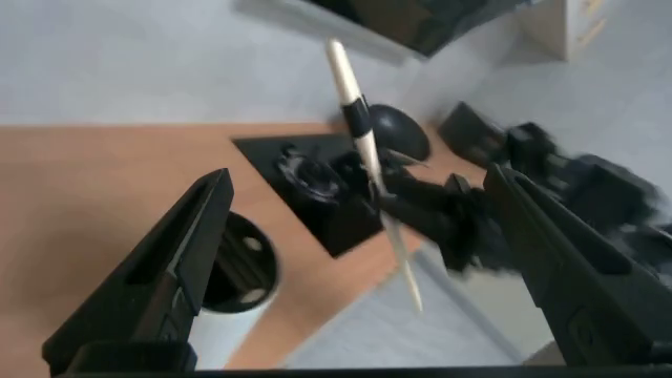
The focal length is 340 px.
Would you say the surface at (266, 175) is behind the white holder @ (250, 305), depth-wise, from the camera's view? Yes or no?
yes
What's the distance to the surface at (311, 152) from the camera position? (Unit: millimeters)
999 millimeters
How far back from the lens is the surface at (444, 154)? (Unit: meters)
1.600 meters
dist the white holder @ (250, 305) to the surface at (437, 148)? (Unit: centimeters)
145.0 centimeters
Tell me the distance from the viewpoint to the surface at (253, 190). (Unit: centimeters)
74.9 centimeters
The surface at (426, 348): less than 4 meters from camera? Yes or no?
yes
